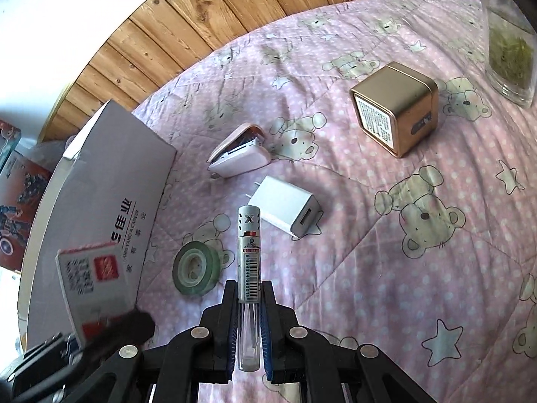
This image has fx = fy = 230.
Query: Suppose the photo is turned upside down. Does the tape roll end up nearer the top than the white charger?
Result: Yes.
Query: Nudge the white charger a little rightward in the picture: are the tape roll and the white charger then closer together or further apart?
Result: Further apart.
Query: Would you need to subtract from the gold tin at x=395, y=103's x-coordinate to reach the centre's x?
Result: Yes.
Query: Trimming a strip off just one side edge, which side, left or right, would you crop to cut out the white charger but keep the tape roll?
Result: Right.
